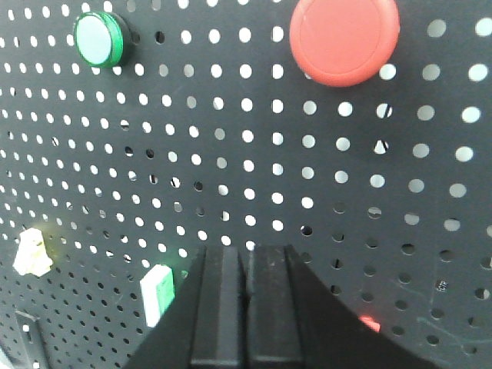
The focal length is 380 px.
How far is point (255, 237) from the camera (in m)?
0.218
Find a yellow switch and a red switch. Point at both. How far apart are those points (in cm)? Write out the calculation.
Yellow switch: at (33, 260), depth ≈ 29.9 cm
Red switch: at (344, 40), depth ≈ 14.6 cm
Gap in the image plane ≈ 23.6 cm
Depth gap = 29.9 - 14.6 = 15.3 cm
Total distance = sqrt(gap in the image plane^2 + depth gap^2) = sqrt(23.6^2 + 15.3^2) = 28.1 cm
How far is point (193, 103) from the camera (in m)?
0.208
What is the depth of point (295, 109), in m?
0.184
